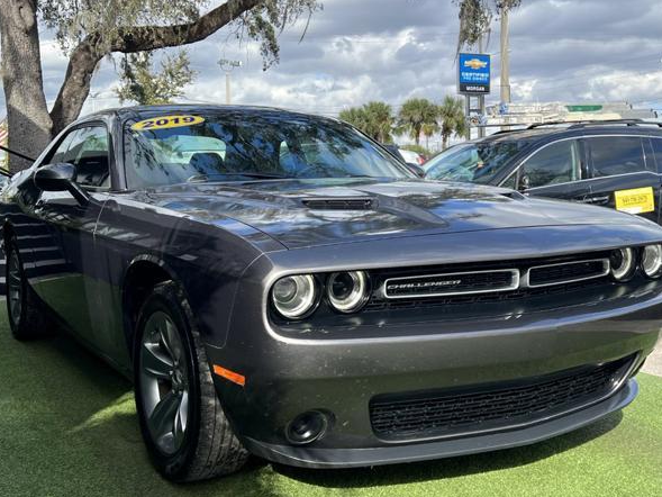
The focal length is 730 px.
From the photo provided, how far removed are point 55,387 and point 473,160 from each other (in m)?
4.97

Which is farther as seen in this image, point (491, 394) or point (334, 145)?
point (334, 145)

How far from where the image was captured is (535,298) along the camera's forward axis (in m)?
2.58

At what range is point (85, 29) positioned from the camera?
37.9ft

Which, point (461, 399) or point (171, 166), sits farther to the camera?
point (171, 166)

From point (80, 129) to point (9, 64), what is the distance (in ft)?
25.1

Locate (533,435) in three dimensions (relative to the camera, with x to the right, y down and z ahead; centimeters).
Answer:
(72, 66, 260)

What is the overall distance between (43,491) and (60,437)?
1.85ft

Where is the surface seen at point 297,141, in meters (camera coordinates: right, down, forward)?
(-0.18, -0.58, 3.99)

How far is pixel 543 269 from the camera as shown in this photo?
2.62 meters

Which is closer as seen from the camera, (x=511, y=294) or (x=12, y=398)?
(x=511, y=294)

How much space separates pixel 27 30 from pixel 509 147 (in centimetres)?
775

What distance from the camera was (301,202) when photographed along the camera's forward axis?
112 inches

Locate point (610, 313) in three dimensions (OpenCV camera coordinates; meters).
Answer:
(1.00, 0.23, 2.62)

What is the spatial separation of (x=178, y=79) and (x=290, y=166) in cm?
2421

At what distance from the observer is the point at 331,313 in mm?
2349

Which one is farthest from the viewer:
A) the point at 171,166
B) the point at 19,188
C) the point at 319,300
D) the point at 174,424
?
the point at 19,188

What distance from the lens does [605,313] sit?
2.61 m

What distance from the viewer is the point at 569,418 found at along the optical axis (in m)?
2.74

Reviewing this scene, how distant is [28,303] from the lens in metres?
4.91

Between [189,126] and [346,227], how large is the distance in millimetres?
1606

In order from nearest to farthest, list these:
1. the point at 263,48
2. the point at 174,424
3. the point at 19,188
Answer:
the point at 174,424, the point at 19,188, the point at 263,48

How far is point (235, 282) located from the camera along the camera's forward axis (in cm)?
229
